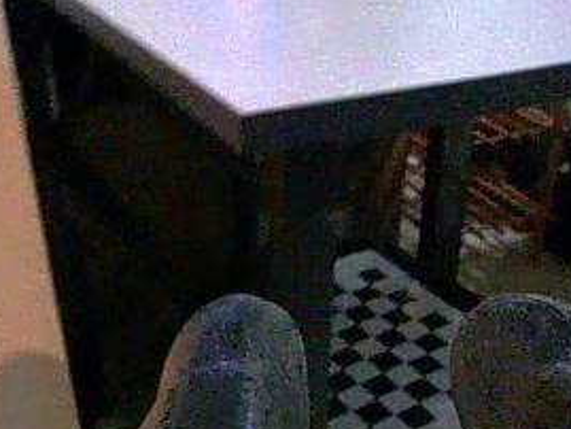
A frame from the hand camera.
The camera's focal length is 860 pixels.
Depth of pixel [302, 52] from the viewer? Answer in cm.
37.7 centimetres
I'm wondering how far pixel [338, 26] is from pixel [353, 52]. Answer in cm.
4.1 centimetres
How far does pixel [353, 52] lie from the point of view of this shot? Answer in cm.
37.8 centimetres
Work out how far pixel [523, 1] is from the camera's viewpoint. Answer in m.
0.471 metres
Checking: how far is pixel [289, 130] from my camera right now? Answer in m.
0.327 metres
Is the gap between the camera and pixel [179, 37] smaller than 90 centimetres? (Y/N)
Y
